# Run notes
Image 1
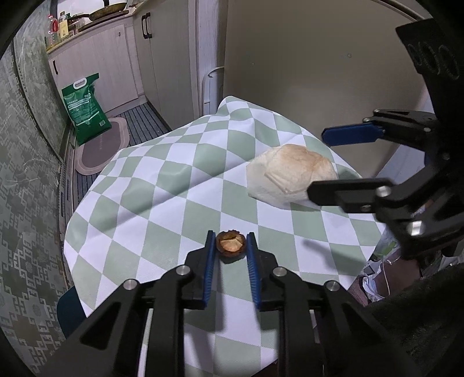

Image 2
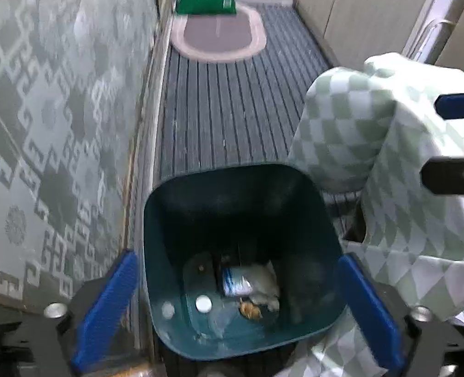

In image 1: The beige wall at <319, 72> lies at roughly 20 centimetres from the camera.
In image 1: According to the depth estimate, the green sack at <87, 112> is 76 centimetres from the camera.
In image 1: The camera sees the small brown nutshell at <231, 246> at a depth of 12 centimetres.
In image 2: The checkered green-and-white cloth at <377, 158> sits 28 centimetres from the camera.
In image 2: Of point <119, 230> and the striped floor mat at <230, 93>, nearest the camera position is point <119, 230>.
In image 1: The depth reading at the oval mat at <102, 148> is 82 centimetres.
